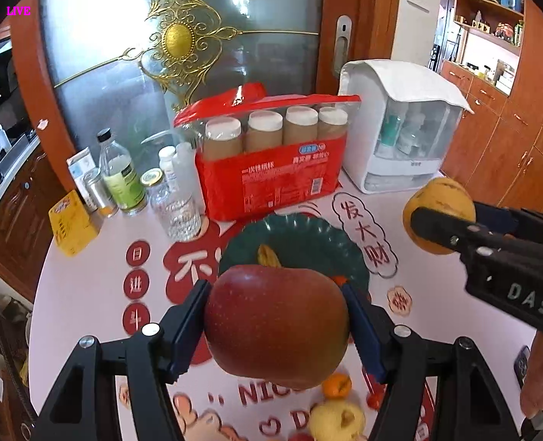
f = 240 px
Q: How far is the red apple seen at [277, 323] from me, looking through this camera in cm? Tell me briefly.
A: The red apple seen at [277, 323] sits about 7.9cm away.
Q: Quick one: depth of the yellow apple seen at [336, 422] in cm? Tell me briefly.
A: It's roughly 18.8cm from the lens.
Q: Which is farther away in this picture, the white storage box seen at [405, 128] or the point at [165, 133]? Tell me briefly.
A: The farther one is the point at [165, 133].
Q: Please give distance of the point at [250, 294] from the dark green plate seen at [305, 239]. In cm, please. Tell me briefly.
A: I'd say 33.7cm.
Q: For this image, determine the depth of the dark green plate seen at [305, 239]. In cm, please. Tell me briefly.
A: I'd say 41.3cm.
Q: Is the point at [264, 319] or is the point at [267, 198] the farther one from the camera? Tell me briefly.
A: That's the point at [267, 198].
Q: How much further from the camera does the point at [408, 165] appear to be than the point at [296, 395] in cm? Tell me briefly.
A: By about 18.1cm.
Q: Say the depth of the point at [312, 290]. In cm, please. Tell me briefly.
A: It's roughly 8.7cm from the lens.
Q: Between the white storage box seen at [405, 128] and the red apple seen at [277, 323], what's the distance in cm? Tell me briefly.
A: Approximately 48.0cm.
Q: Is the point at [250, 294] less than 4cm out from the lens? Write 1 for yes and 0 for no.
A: 0
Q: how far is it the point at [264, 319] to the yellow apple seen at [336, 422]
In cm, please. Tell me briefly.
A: Approximately 23.6cm.
